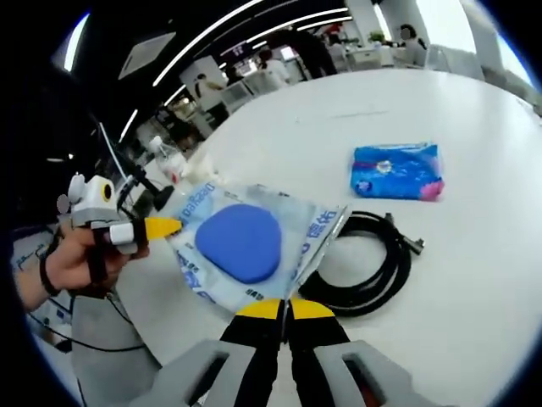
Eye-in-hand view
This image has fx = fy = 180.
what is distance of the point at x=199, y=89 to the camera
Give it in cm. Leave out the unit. 230.7
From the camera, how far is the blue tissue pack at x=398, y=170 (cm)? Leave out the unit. 19.4
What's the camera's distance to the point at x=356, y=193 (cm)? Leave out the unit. 21.3
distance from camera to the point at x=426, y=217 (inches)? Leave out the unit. 5.9
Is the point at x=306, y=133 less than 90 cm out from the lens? Yes
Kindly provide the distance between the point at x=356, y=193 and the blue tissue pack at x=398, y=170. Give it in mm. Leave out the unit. 69
